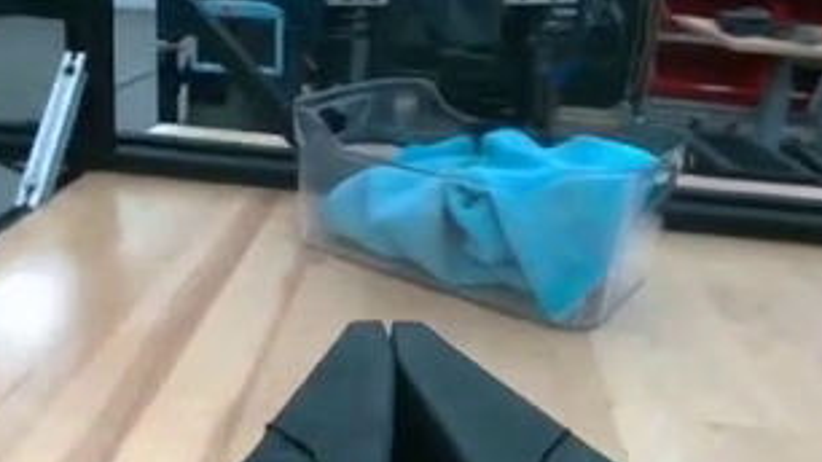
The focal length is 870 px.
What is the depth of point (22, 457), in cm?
38.6
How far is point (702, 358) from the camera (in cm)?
50.7
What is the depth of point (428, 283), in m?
0.584
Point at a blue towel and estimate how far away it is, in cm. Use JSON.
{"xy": [506, 216], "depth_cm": 53.5}
